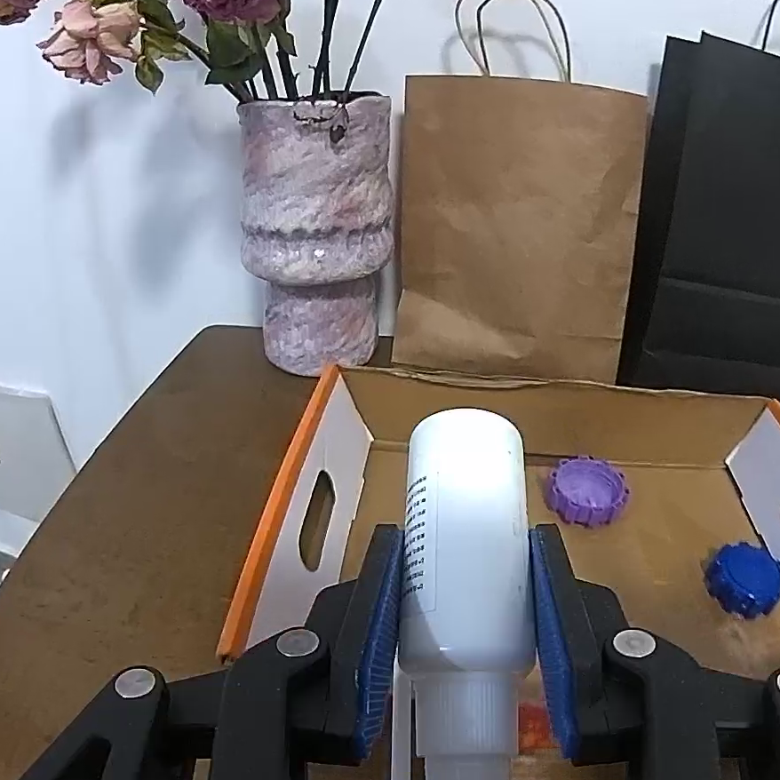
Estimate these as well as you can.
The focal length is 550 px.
Query: With a barrier placed midway between the white bottle at pixel [465, 537] and the purple cap at pixel [589, 492], which side of it in the image, left or right, would the arm reach to grab the white bottle at pixel [465, 537]? Answer in JSON.
Result: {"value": "left"}
Query: Which would survive longer if the image were gradually cropped from the left: the blue cap at pixel [744, 578] or the white bottle at pixel [465, 537]? Answer in JSON.
Result: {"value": "the blue cap"}
Query: In the camera image, is it false that the purple cap at pixel [589, 492] isn't on the blue cap at pixel [744, 578]'s left? Answer in JSON.
Result: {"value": "yes"}
